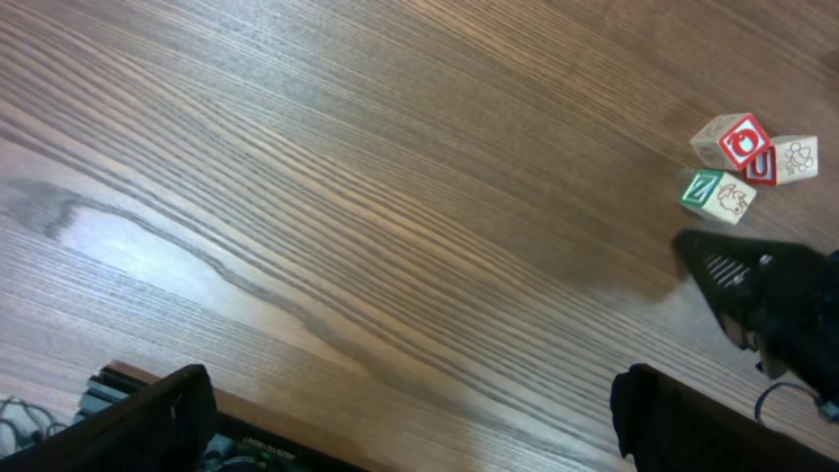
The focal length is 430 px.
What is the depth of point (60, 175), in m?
0.313
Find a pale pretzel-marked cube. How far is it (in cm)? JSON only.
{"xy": [717, 196], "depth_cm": 30.5}
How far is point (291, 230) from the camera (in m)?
0.328
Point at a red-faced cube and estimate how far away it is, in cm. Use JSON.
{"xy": [729, 143], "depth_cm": 29.7}
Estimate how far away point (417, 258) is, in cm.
33.6
